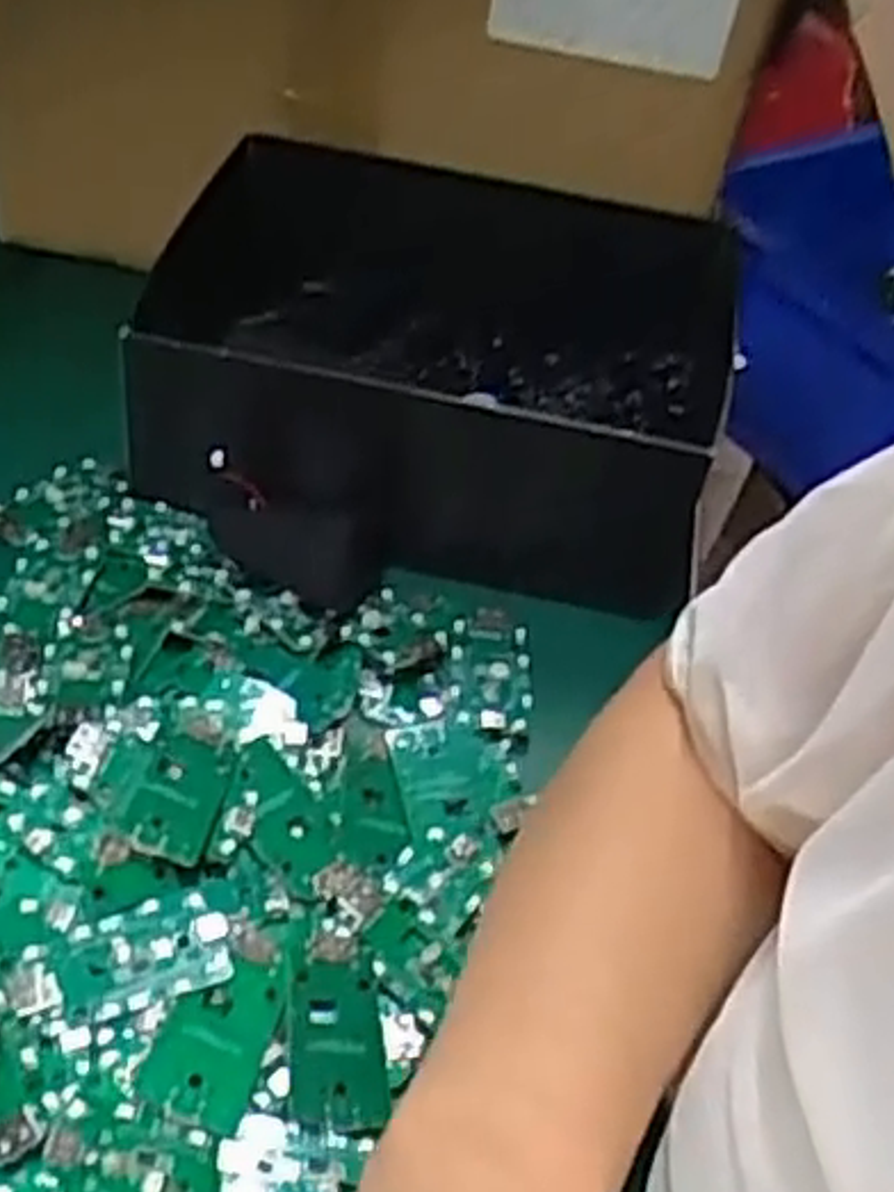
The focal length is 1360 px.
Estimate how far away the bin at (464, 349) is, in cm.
60.3
